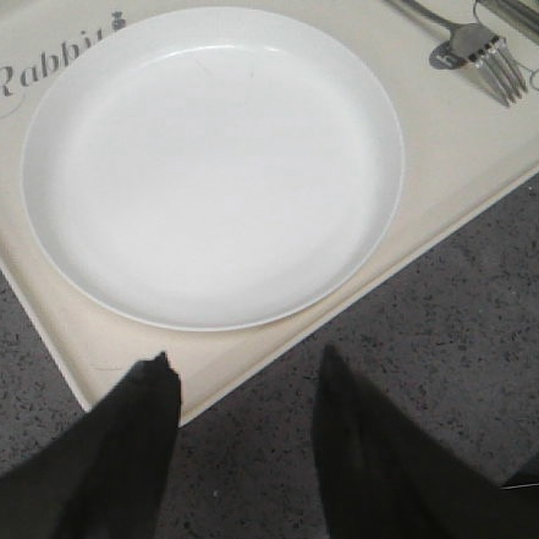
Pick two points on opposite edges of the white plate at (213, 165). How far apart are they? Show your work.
Actual size ≈ 18.4 cm
Edge pixels: (22, 168), (402, 168)
Apparent size = 402 - 22 = 380 px
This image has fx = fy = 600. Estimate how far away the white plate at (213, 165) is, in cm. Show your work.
Depth = focal length × actual size / apparent size = 600 × 18.4 / 380 = 29.1 cm
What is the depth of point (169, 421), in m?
0.122
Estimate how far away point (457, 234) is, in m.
0.293
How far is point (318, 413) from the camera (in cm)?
12.5
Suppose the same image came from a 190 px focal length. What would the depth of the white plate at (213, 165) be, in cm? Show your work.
Depth = focal length × actual size / apparent size = 190 × 18.4 / 380 = 9.2 cm
